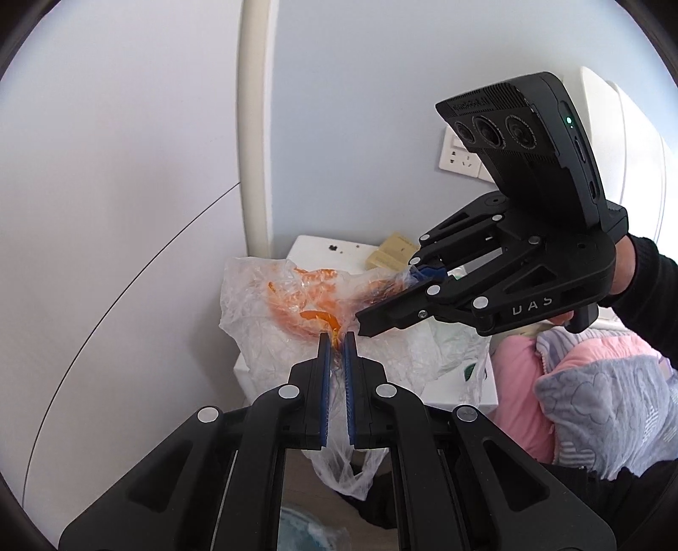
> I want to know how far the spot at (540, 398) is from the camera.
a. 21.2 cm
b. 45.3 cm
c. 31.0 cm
c.
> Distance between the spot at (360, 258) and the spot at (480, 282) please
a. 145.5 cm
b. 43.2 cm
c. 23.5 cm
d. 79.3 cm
b.
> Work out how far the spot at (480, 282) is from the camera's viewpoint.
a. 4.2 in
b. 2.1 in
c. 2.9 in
a.
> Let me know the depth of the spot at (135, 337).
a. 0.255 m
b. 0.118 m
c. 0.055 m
a.
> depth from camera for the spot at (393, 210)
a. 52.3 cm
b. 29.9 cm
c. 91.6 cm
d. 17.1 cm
a.
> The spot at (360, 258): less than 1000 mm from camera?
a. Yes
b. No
a.
